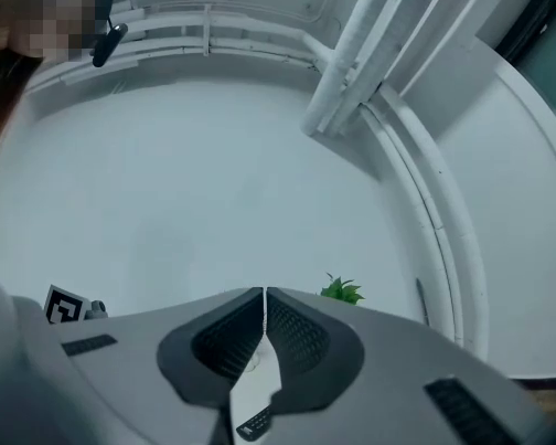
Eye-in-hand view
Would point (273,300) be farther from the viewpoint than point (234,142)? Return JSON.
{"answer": false}

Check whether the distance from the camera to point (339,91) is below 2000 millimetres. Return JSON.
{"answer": true}

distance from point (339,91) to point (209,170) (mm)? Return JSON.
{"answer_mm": 976}

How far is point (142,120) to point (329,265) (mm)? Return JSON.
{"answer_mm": 1475}

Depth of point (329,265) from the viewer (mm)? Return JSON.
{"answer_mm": 849}

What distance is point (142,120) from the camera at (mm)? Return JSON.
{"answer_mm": 800}

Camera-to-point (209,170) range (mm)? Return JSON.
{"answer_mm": 826}

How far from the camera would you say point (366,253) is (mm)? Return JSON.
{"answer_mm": 941}

